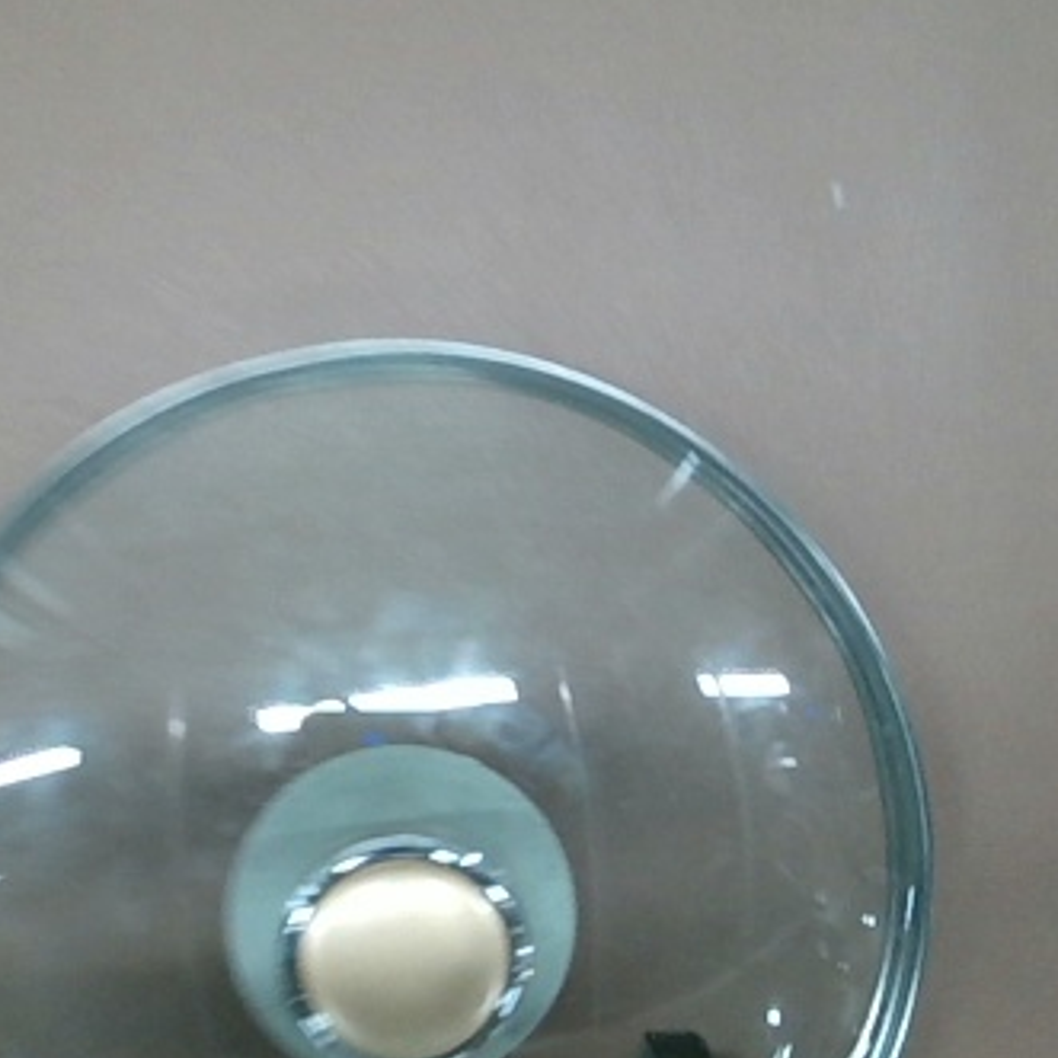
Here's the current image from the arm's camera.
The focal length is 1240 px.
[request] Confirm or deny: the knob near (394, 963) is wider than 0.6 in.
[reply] yep
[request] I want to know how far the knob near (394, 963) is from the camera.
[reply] 8.7 in
